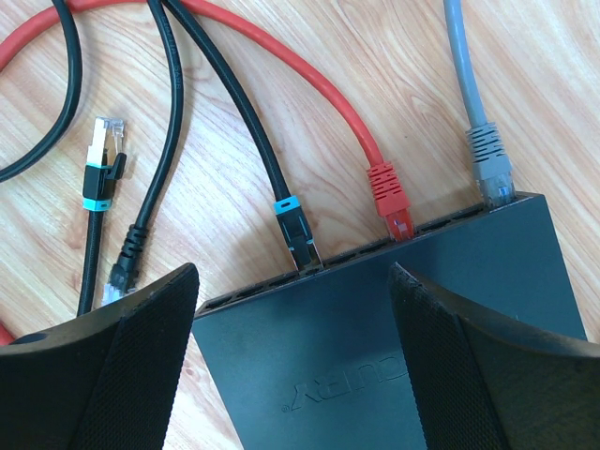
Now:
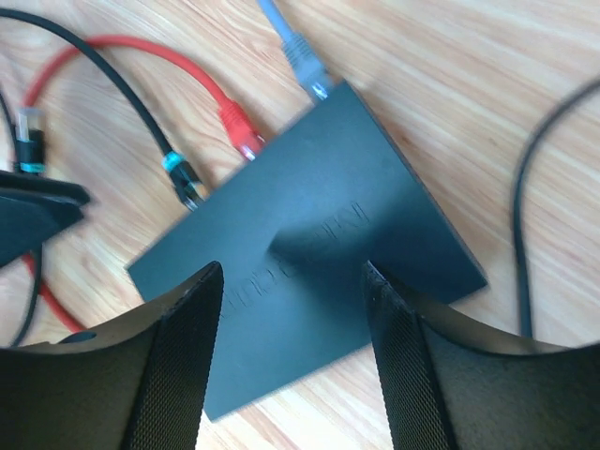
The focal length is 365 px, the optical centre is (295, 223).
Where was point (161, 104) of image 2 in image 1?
[267, 121]
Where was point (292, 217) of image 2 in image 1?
hidden
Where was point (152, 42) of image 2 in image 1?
[282, 44]
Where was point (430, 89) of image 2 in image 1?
[575, 213]
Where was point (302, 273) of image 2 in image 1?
hidden
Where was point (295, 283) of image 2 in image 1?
hidden
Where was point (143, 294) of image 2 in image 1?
[212, 357]
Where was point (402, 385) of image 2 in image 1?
on the gripper
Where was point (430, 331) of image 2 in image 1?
on the gripper
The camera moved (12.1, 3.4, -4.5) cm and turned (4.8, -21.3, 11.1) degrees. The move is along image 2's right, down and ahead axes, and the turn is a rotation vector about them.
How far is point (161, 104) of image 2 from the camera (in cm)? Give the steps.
In image 1: (267, 121)
Lens distortion: small
Without the rotation = (267, 121) rotated by (-4.8, 21.3, -11.1) degrees = (387, 145)
Disparity in x = 387 - 161 = 226 px
Pixels from centre = 387 - 295 = 92 px
Depth = (focal length * move right - pixels from centre * move ahead) / disparity = (365 * 12.1 - 92 * (-4.5)) / 226 = (4416.5 - (-414)) / 226 = 4830.5 / 226 = 21.4 cm
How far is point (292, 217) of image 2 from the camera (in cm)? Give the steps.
In image 1: hidden, so can't triangulate
Depth ~ 16.0 cm
